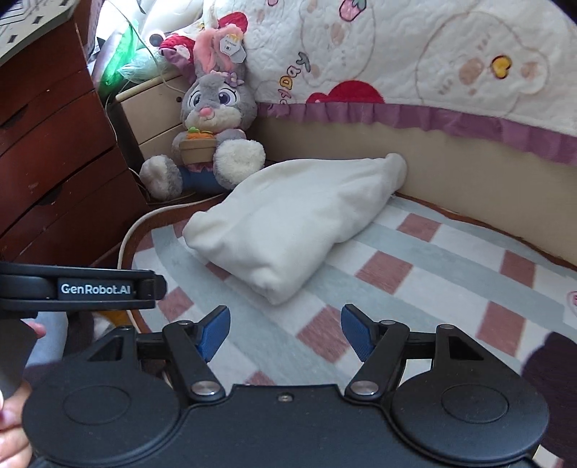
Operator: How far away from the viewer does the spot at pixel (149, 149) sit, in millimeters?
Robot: 651
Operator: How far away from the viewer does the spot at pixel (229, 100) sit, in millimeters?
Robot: 588
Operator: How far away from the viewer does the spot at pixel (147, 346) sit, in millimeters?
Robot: 80
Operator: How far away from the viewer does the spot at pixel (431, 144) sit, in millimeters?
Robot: 406
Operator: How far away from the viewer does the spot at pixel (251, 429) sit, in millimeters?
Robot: 45
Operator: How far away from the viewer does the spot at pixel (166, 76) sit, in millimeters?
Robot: 576
